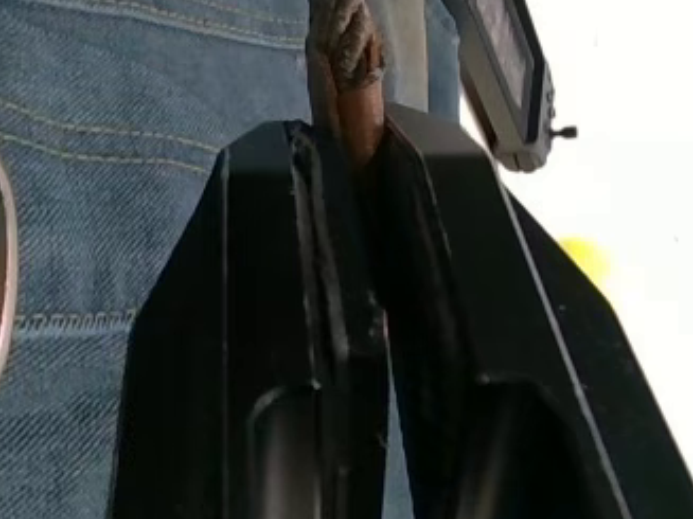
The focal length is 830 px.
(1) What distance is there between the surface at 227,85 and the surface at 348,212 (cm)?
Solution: 14.7 cm
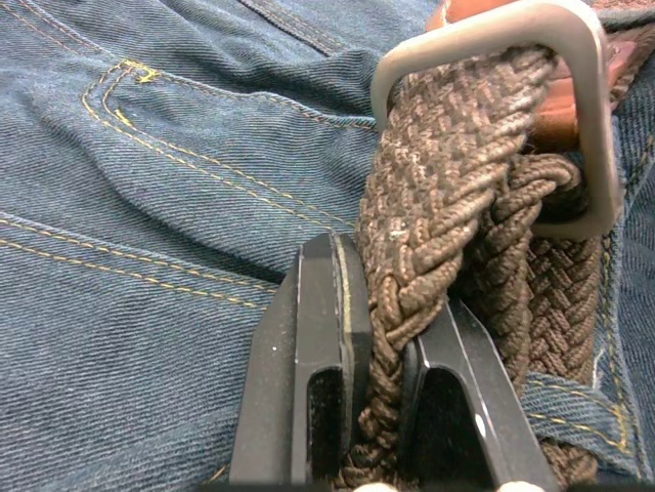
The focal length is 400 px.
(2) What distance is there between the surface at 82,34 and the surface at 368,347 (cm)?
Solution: 15.2 cm
